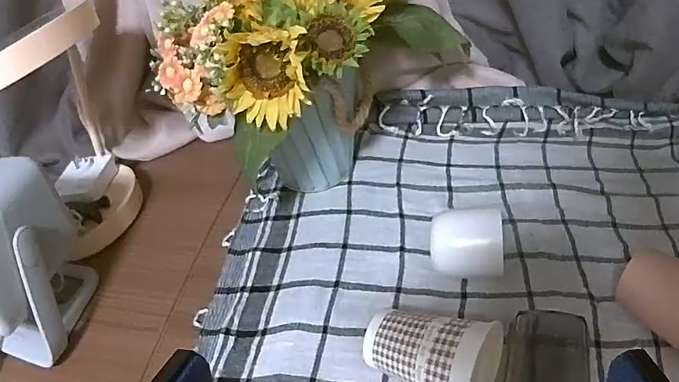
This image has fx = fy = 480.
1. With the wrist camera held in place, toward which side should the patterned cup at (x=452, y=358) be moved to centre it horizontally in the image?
Left
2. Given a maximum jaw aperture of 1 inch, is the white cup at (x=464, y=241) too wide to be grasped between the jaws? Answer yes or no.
Yes
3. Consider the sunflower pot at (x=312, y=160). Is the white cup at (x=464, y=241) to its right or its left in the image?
Right
